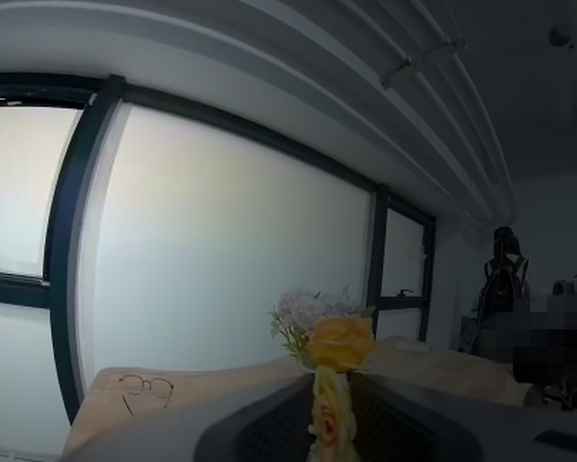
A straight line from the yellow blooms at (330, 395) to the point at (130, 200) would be 1.01 meters long.
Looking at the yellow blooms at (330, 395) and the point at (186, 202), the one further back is the point at (186, 202).
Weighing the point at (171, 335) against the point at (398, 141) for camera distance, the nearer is the point at (171, 335).
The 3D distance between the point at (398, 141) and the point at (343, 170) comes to 0.38 meters.
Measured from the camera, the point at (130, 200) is 0.81 meters away.
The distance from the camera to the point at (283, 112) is 0.93 meters.
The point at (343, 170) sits 1.30 meters from the camera.
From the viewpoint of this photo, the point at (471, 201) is 1.67 meters away.
